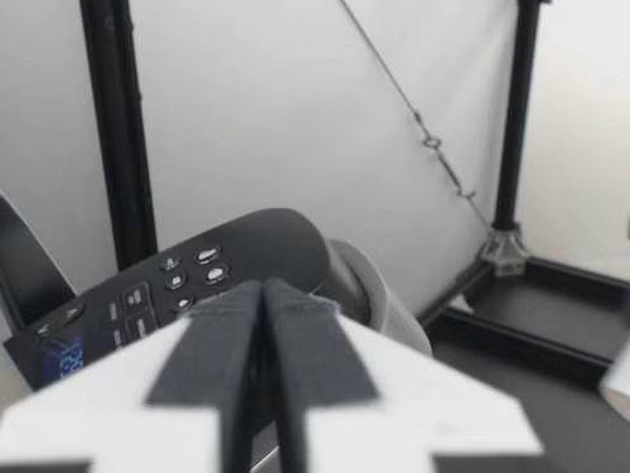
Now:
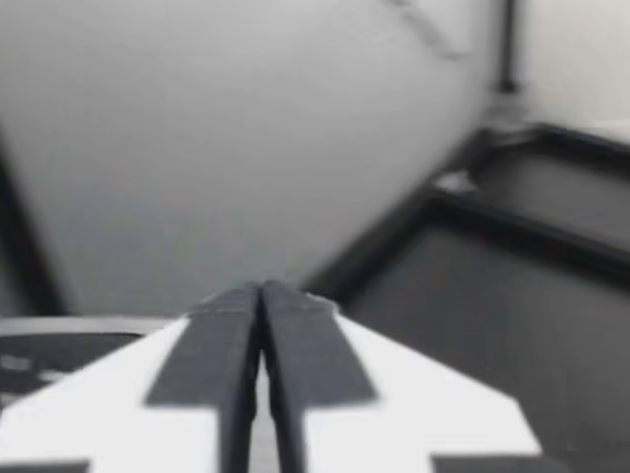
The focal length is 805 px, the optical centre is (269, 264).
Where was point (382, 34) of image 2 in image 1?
[415, 170]
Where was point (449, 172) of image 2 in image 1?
[459, 293]
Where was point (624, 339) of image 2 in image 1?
[625, 435]
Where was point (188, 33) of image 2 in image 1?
[283, 151]
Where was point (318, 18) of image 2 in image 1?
[372, 151]
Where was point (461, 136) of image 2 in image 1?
[465, 265]
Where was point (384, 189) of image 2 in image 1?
[406, 304]
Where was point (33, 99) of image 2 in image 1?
[174, 190]
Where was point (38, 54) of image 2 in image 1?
[183, 155]
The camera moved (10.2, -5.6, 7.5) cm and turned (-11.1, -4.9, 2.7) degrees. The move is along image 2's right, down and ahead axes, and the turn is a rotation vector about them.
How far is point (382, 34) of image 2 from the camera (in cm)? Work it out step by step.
Same point in image 1: (415, 170)
Lens distortion: small
With the camera's turn undone = (415, 170) rotated by (11.1, 4.9, -2.7) degrees = (487, -7)
Disparity in x = 487 - 382 = 105 px
Pixels from centre = 487 - 269 = 218 px
Depth = (focal length × move right - pixels from centre × move ahead) / disparity = (805 × 10.2 - 218 × 7.5) / 105 = (8211 - 1635) / 105 = 6576 / 105 = 62.6 cm
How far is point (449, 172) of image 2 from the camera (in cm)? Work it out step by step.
Same point in image 1: (459, 293)
Lens distortion: small
With the camera's turn undone = (459, 293) rotated by (11.1, 4.9, -2.7) degrees = (534, 124)
Disparity in x = 534 - 449 = 85 px
Pixels from centre = 534 - 269 = 265 px
Depth = (focal length × move right - pixels from centre × move ahead) / disparity = (805 × 10.2 - 265 × 7.5) / 85 = (8211 - 1987.5) / 85 = 6223.5 / 85 = 73.2 cm
